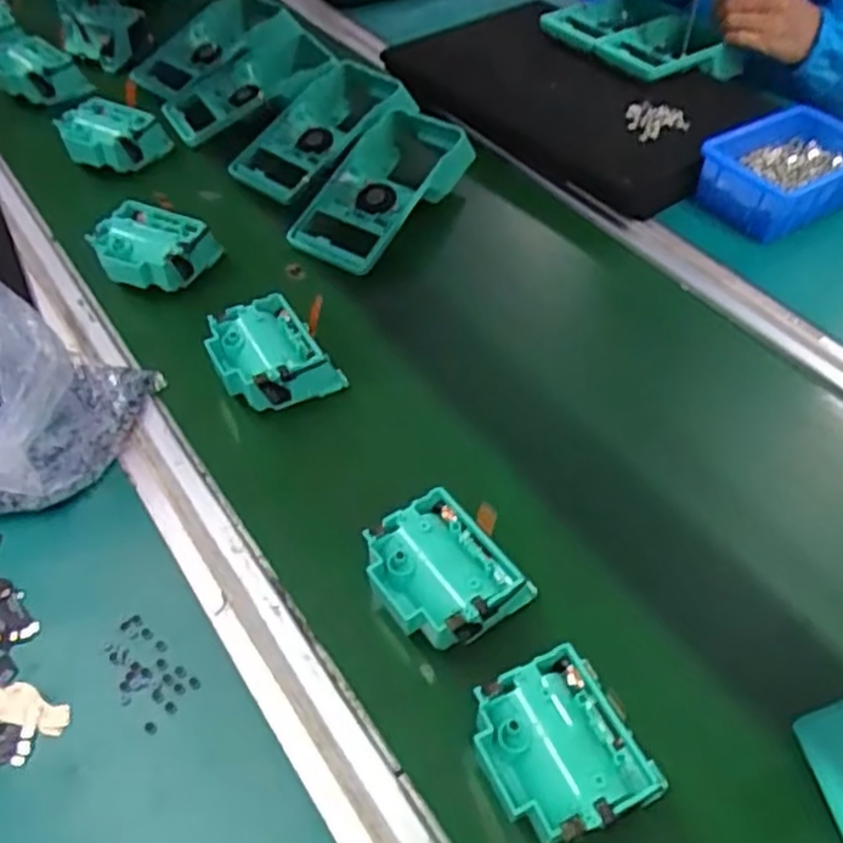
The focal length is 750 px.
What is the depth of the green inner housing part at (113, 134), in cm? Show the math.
Opposite edges: (61, 140), (172, 140)
Real span ≈ 10.3 cm
Span in the image = 172 - 61 = 111 px
Depth = focal length × real span / span in the image = 750 × 10.3 / 111 = 69.6 cm
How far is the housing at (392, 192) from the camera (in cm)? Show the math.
Opposite edges: (442, 120), (324, 262)
Real span ≈ 16.3 cm
Span in the image = √((442 - 324)² + (262 - 120)²) = 185 px
Depth = focal length × real span / span in the image = 750 × 16.3 / 185 = 66.1 cm
